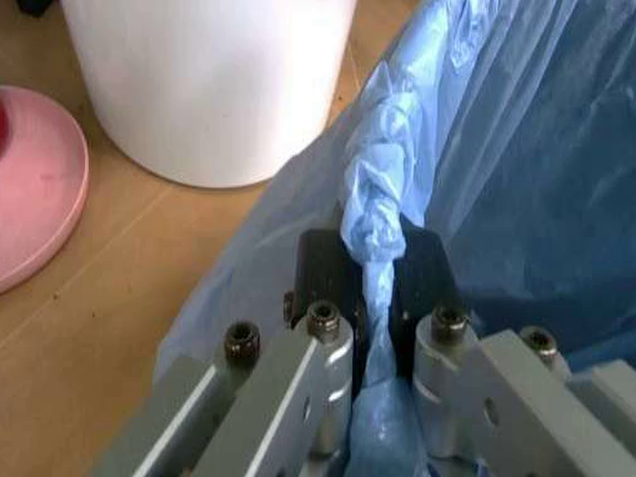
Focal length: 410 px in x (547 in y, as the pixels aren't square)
**Question:** Range to the light-blue bag at pixel (532, 155) (m)? A rough figure will do.
**Answer:** It's 0.20 metres away.

**Question:** Could you tell me how far apart the pink plate at pixel (20, 219) and the light-blue bag at pixel (532, 155) really are (m)? A rough figure will do.
**Answer:** roughly 0.50 metres

**Question:** How far into the scene is the spot at (337, 254), counting from the camera (m)? A rough figure will do.
**Answer:** Maybe 0.11 metres.

**Question:** what depth is the pink plate at pixel (20, 219) at
(in m) A rough figure will do.
**Answer:** Estimated at 0.44 metres.

**Question:** is the spot at (526, 81) nearer to camera compared to the spot at (519, 236)
Reply YES or NO.
**Answer:** YES

**Question:** From the camera, how far is the spot at (429, 78) (m)? A rough figure will do.
**Answer:** About 0.13 metres from the camera.

